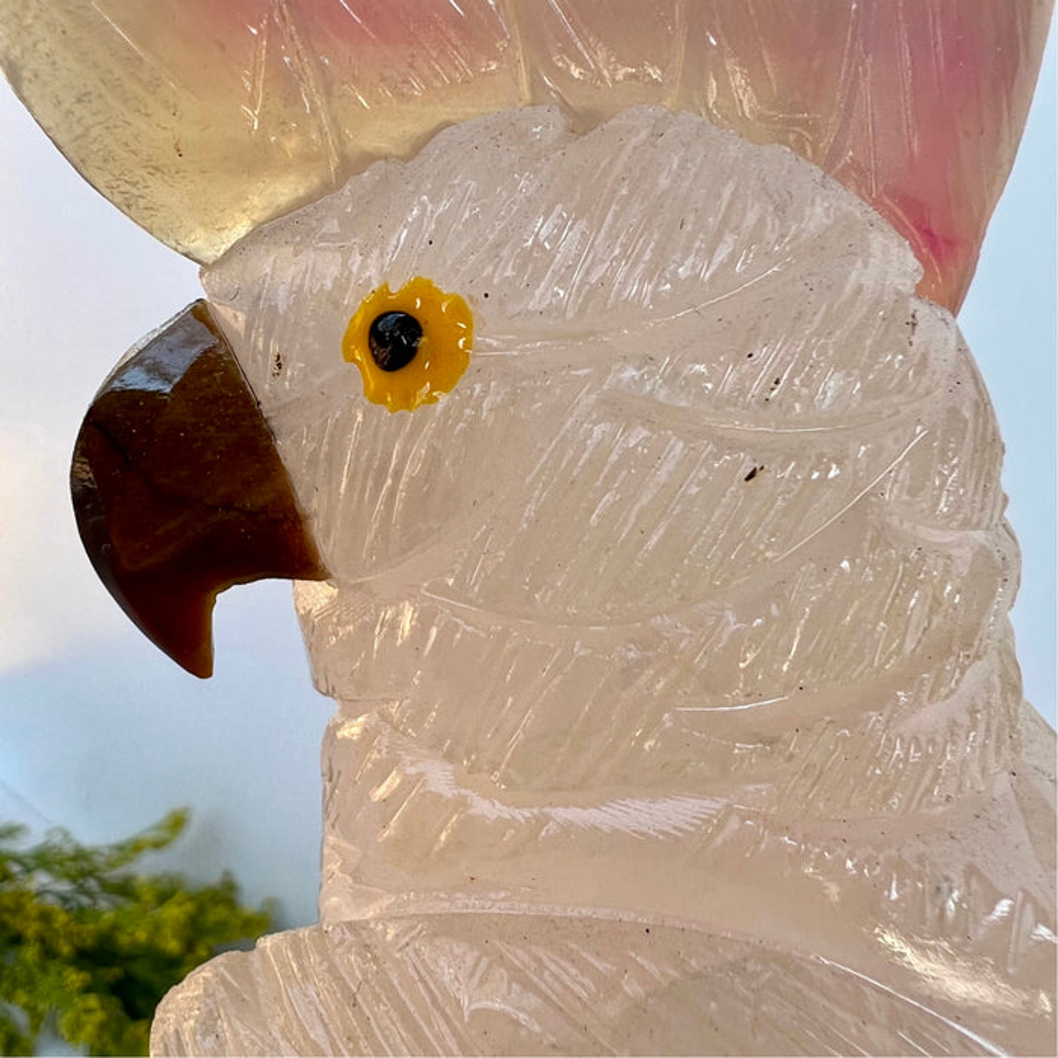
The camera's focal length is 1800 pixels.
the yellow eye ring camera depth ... 6.2 inches
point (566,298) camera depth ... 6.2 inches
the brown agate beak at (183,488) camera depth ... 6.3 inches
